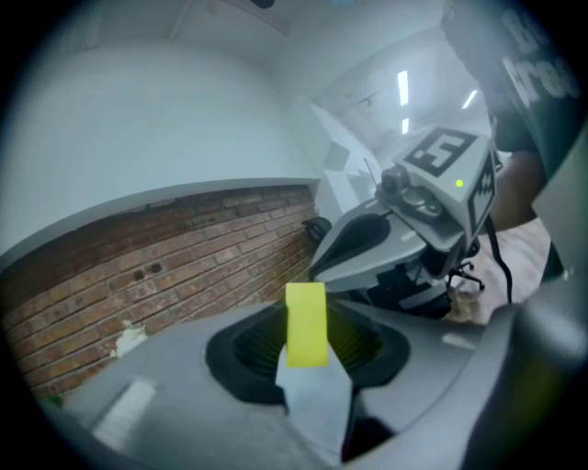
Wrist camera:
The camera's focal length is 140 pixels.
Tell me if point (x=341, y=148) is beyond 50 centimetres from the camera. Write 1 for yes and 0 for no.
1

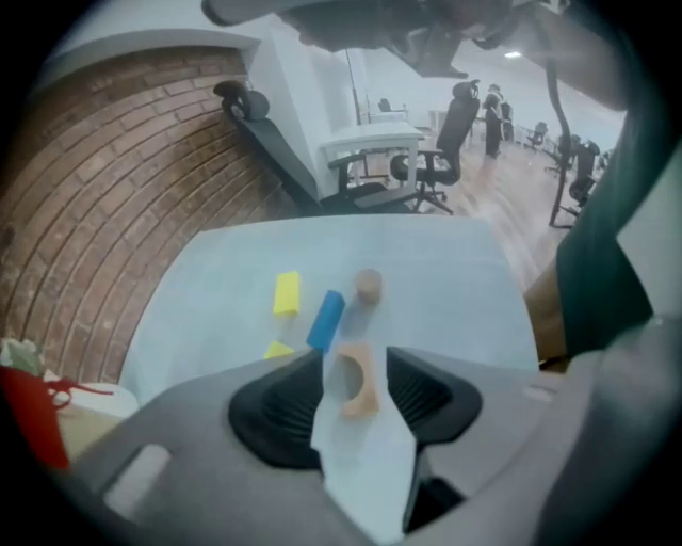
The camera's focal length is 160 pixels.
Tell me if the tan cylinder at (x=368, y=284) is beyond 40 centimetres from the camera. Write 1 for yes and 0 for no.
0

